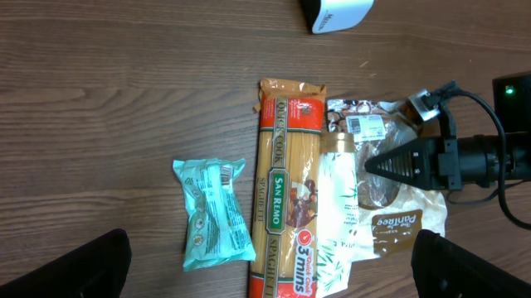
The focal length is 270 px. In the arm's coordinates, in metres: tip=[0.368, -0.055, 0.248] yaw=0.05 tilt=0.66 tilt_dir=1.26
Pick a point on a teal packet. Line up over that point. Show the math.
Teal packet: at (218, 238)
Spot straight below the gripper: (213, 208)
Offset right in the image ~ 0.007 m
Offset up in the image ~ -0.034 m
Image right, in the arm's axes = (cos(yaw), sin(yaw)) = (cos(0.05), sin(0.05)) = (0.999, 0.050)
Image up, in the arm's axes = (-sin(yaw), cos(yaw)) = (-0.050, 0.999)
Move = offset right * image right + offset up * image up = 0.007 * (0.999, 0.050) + (-0.034) * (-0.050, 0.999) = (0.009, -0.034) m
Goal = tip + move = (0.368, -0.055) + (0.009, -0.034) = (0.377, -0.089) m
Distance to move = sqrt(0.009**2 + (-0.034)**2) = 0.035 m
Lined up to begin with (within 0.02 m)? 0.035 >= 0.02, so no
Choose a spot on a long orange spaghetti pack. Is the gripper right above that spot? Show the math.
Long orange spaghetti pack: at (284, 213)
Spot straight below the gripper: (213, 208)
Offset right in the image ~ 0.085 m
Offset up in the image ~ -0.006 m
Image right, in the arm's axes = (cos(yaw), sin(yaw)) = (cos(0.05), sin(0.05)) = (0.999, 0.050)
Image up, in the arm's axes = (-sin(yaw), cos(yaw)) = (-0.050, 0.999)
Move = offset right * image right + offset up * image up = 0.085 * (0.999, 0.050) + (-0.006) * (-0.050, 0.999) = (0.085, -0.002) m
Goal = tip + move = (0.368, -0.055) + (0.085, -0.002) = (0.453, -0.057) m
Distance to move = sqrt(0.085**2 + (-0.002)**2) = 0.085 m
Lined up (within 0.02 m)? 0.085 >= 0.02, so no
